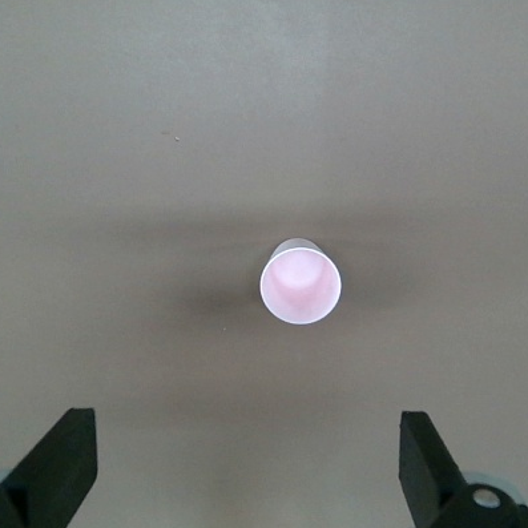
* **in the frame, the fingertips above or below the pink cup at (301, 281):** below
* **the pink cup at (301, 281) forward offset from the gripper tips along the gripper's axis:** 0.400 metres
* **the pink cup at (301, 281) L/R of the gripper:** right
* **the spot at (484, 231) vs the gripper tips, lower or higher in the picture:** higher
